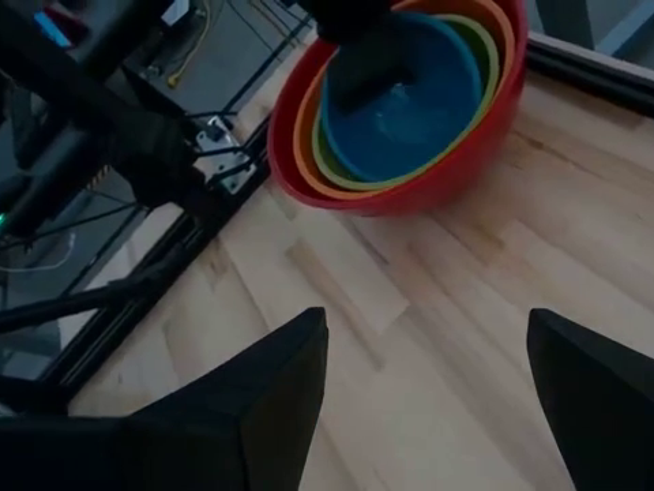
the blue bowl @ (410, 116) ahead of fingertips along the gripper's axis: 37 centimeters
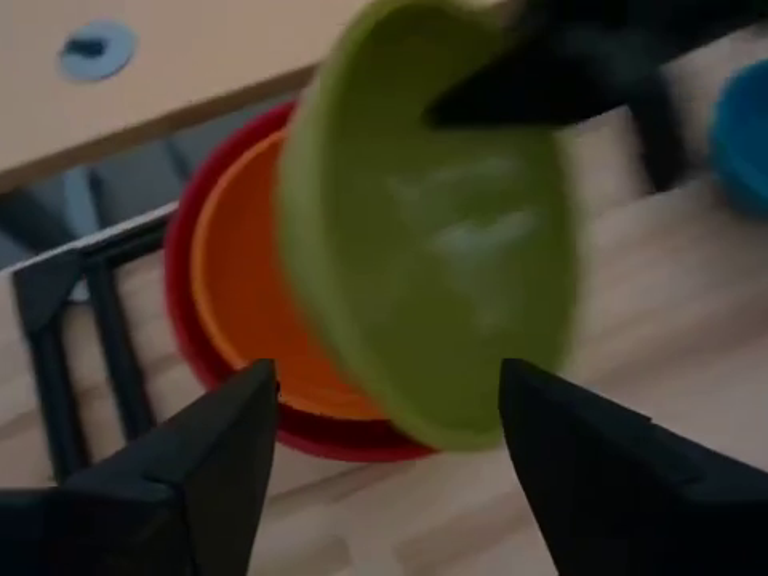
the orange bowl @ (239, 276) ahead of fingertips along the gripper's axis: 24 centimeters
